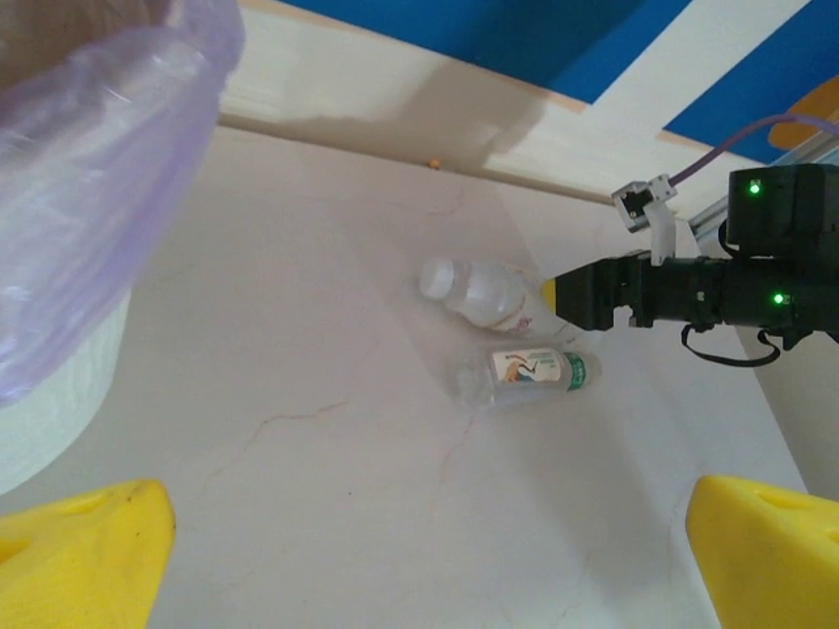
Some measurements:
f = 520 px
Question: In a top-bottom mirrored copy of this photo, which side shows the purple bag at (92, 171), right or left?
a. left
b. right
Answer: a. left

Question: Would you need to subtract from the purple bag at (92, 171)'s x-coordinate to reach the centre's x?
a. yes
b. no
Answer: b. no

